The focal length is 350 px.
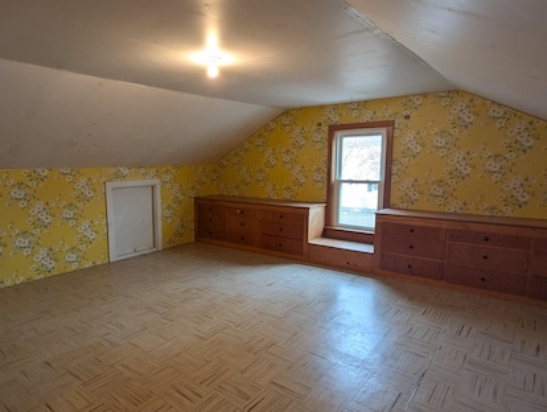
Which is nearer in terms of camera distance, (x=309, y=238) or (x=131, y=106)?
(x=131, y=106)

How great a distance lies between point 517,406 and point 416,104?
3.21 metres

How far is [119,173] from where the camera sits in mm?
4772

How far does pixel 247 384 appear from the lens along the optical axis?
2148 mm

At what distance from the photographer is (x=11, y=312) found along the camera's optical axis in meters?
3.11

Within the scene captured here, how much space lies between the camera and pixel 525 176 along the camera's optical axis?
3.77 m

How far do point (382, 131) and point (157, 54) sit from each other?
9.89 ft

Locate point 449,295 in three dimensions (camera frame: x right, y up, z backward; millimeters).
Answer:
(1755, -900, -3639)

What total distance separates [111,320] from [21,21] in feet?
7.50

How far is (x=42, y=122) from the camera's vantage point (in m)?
3.24

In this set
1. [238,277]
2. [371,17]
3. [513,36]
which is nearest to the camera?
[513,36]

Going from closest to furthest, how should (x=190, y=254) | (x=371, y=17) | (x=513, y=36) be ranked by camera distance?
(x=513, y=36) → (x=371, y=17) → (x=190, y=254)

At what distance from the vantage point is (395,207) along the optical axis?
446 cm

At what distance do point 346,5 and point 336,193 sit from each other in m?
3.37

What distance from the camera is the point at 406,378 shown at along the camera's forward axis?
2.26 meters

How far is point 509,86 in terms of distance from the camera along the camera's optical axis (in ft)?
8.42

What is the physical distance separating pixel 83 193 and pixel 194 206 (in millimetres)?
1879

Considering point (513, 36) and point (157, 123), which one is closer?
point (513, 36)

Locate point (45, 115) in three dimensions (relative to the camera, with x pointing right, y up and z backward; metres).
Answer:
(-2.11, 0.83, -3.18)

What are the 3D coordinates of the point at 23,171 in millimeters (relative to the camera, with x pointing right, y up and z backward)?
(-2787, 384, -3801)

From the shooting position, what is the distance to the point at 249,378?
2.22m

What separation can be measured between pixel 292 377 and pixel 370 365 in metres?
0.55

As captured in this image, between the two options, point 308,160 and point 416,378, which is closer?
point 416,378
